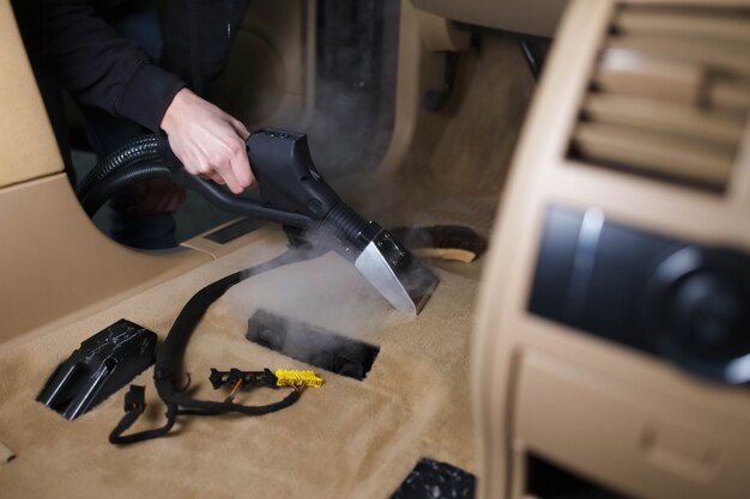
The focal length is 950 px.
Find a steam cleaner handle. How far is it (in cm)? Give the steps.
Position in the image: (302, 186)
Endpoints: (249, 137), (366, 245)
Apparent size = sqrt((366 - 249)^2 + (245 - 137)^2) = 159 px
True size: about 18.0 cm
Distance from the camera = focal length * true size / apparent size = 950 * 18.0 / 159 = 107.5 cm
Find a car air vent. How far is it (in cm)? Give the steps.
Position in the image: (670, 95)
Endpoints: (627, 169), (718, 6)
Apparent size = sqrt((718 - 627)^2 + (169 - 6)^2) = 187 px
True size: about 12.8 cm
Distance from the camera = focal length * true size / apparent size = 950 * 12.8 / 187 = 65.0 cm
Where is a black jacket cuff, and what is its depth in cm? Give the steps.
Position in the image: (149, 96)
Endpoints: (133, 120), (165, 71)
Apparent size = sqrt((165 - 133)^2 + (120 - 71)^2) = 59 px
True size: about 7.0 cm
Distance from the camera = focal length * true size / apparent size = 950 * 7.0 / 59 = 112.7 cm
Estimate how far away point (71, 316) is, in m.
1.099
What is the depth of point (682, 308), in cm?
63.2
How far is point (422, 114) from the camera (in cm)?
154.5
